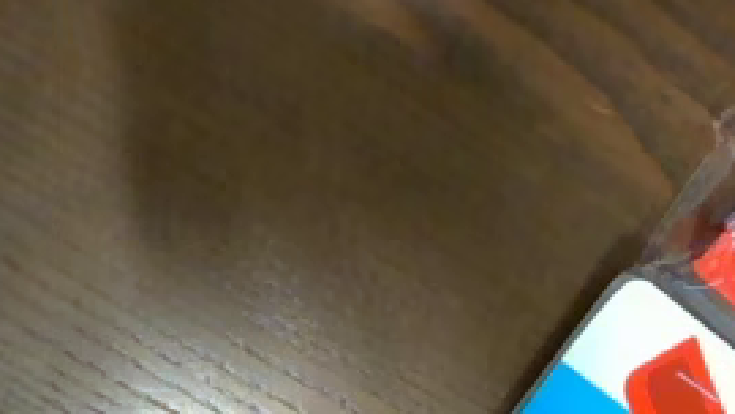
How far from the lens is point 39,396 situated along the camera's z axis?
0.173m

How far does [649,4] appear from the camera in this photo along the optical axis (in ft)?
0.578

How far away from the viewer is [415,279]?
17.4 cm

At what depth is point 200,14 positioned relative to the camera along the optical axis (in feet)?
0.564

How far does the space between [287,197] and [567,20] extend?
0.216ft

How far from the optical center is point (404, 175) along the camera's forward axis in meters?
0.174

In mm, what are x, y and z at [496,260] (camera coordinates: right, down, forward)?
(26, 11, 175)

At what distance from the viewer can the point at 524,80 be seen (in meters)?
0.175

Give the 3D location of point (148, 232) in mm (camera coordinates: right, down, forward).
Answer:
(-42, 5, 172)

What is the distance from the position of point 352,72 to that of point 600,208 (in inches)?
2.22

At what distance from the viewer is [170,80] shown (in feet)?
0.564

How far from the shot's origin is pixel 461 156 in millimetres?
174

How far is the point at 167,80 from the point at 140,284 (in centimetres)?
4.0

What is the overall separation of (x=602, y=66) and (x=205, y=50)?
7.8cm

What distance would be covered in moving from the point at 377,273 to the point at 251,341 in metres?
0.028

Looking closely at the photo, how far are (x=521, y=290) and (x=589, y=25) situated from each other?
0.055m

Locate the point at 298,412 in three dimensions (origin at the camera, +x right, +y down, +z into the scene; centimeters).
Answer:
(-1.3, 4.0, 17.3)

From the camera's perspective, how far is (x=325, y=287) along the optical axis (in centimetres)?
17.3
